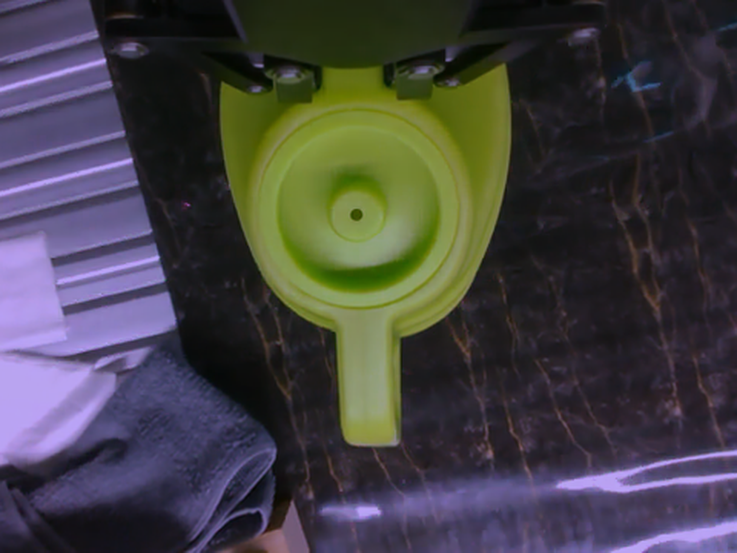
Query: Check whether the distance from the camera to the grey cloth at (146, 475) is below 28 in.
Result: Yes.
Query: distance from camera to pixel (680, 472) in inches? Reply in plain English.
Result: That's 21.6 in.
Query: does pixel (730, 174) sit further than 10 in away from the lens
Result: Yes.
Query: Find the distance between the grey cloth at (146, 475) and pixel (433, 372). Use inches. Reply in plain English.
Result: About 9.2 in.
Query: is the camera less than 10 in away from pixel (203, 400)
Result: No.
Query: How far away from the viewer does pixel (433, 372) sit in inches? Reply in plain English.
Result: 21.6 in from the camera.
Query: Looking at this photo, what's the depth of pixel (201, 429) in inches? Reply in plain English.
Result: Somewhere near 20.1 in.
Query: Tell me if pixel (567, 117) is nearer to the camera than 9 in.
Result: No.
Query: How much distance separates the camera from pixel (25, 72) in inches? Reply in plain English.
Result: It's roughly 21.5 in from the lens.
